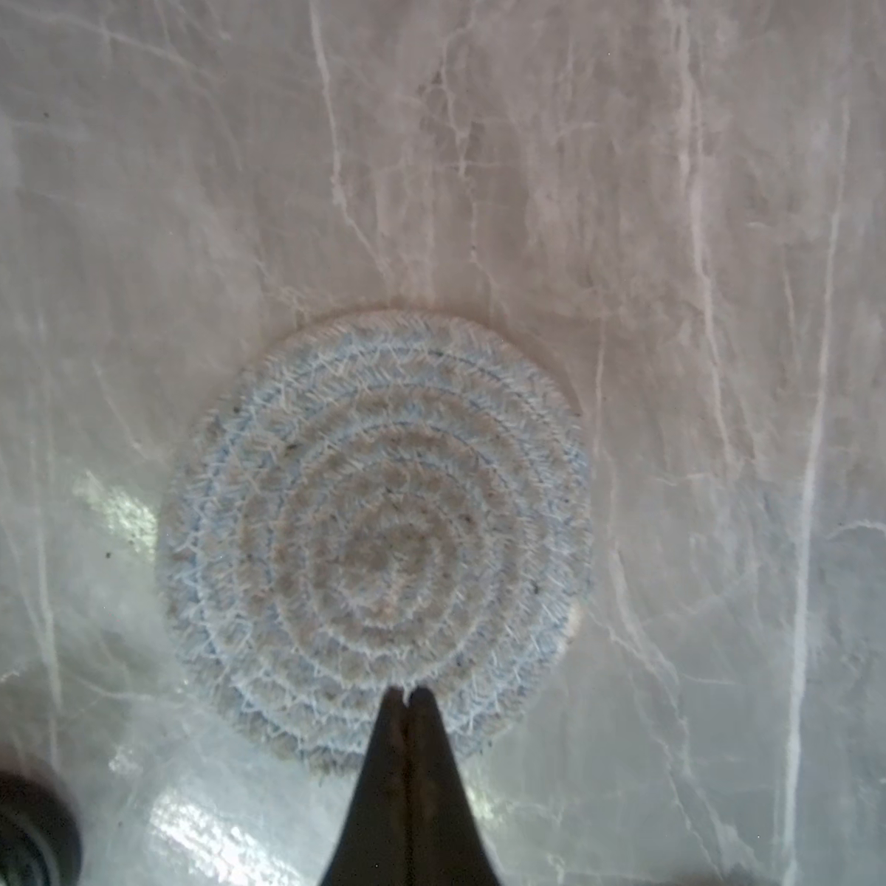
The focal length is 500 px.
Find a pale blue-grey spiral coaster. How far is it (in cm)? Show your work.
Pixel: (377, 529)
Edge pixels: (238, 726), (522, 354)
Size in pixels = √((522 - 238)² + (726 - 354)²) = 468 px
Real size ≈ 10.6 cm
Distance from the camera = focal length × real size / size in pixels = 500 × 10.6 / 468 = 11.3 cm
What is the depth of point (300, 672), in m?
0.12
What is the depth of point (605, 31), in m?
0.12
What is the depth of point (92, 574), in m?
0.11
